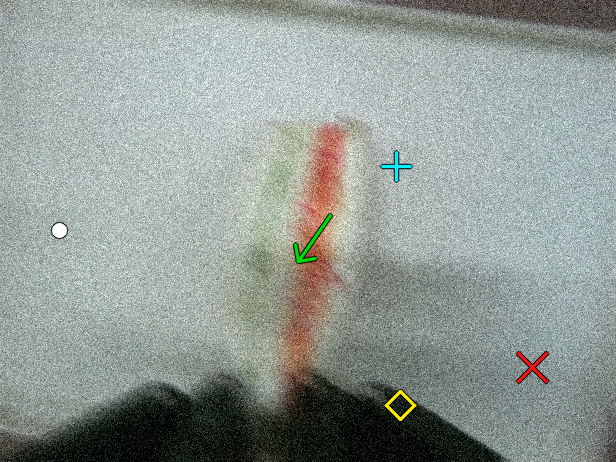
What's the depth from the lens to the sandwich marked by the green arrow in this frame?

It's 134 mm away.

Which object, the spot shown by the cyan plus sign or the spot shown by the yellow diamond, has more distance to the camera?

I'd go with the spot shown by the cyan plus sign.

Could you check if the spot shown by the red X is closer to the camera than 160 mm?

no

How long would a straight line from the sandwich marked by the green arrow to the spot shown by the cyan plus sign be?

approx 104 mm

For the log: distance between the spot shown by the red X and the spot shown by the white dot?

Roughly 296 mm in a straight line.

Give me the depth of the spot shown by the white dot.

Looks like 222 mm.

